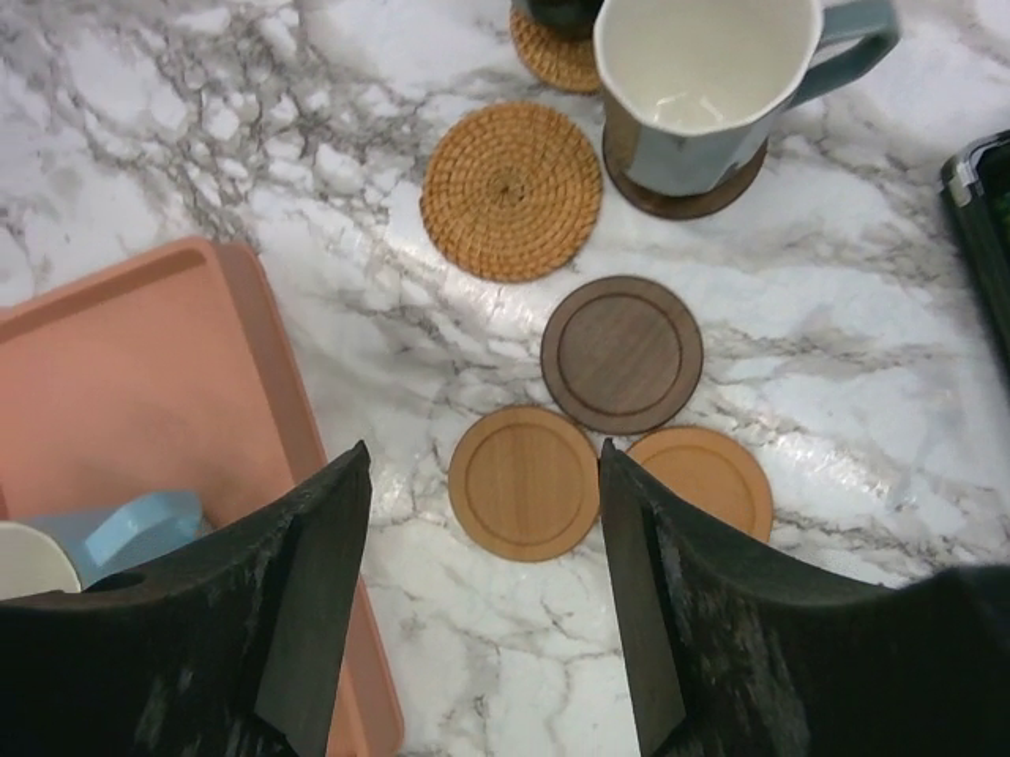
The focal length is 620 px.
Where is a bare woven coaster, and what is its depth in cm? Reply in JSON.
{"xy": [513, 185], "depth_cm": 36.3}
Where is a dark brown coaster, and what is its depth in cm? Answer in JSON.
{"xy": [622, 339], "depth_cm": 34.8}
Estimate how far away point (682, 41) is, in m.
0.27
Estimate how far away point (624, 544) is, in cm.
11.8
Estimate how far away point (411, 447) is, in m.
0.38
